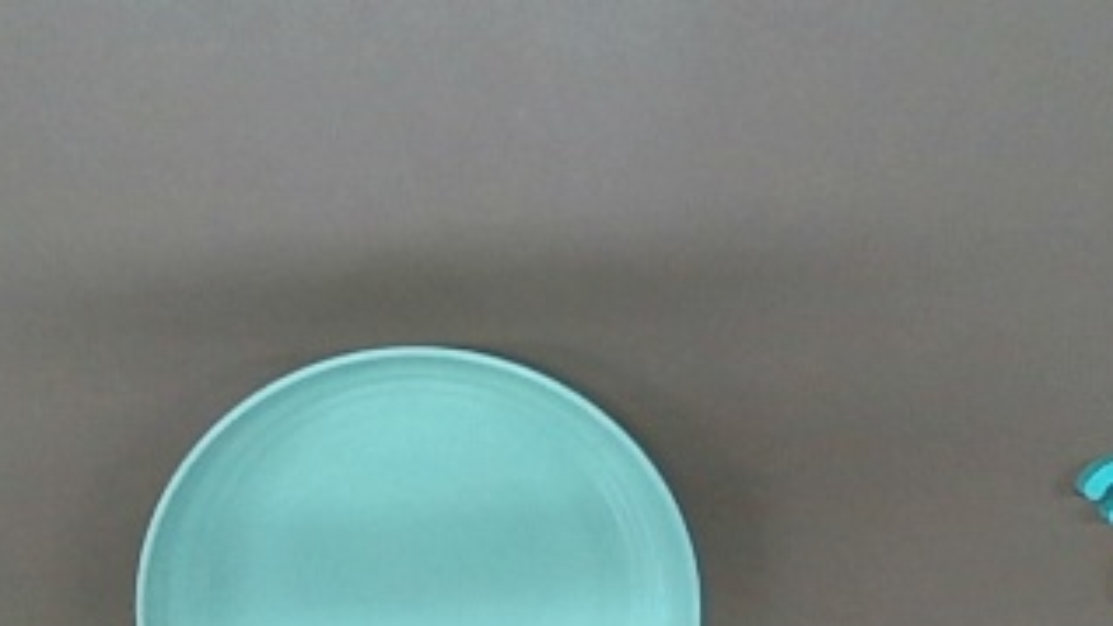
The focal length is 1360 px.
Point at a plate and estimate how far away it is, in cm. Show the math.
Position in the image: (421, 575)
Endpoints: (138, 608), (698, 608)
Size in pixels = 698 - 138 = 560 px
Actual size: about 19.6 cm
Distance = focal length * actual size / size in pixels = 1360 * 19.6 / 560 = 47.6 cm
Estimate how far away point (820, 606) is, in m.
0.499
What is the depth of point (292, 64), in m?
0.452
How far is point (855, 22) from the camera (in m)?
0.448
